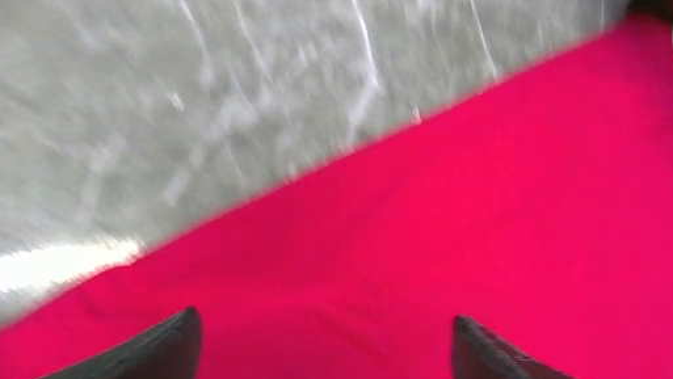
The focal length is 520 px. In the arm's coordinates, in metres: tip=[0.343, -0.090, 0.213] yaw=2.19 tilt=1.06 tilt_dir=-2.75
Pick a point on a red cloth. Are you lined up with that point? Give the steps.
Red cloth: at (560, 209)
Where the gripper would land if it went straight down: (224, 328)
Gap right in the image ≈ 0.279 m
Gap up in the image ≈ 0.106 m
Image right, in the arm's axes = (cos(yaw), sin(yaw)) = (cos(2.19), sin(2.19)) = (-0.580, 0.814)
Image up, in the arm's axes = (-sin(yaw), cos(yaw)) = (-0.814, -0.580)
Move = gap right × image right + gap up × image up = 0.279 × (-0.580, 0.814) + 0.106 × (-0.814, -0.580) = (-0.248, 0.166) m
Goal = tip + move = (0.343, -0.090) + (-0.248, 0.166) = (0.095, 0.076) m
Length of the move = √((-0.248)² + 0.166²) = 0.298 m
Lined up (within 0.02 m)? 0.298 ≥ 0.02, so no
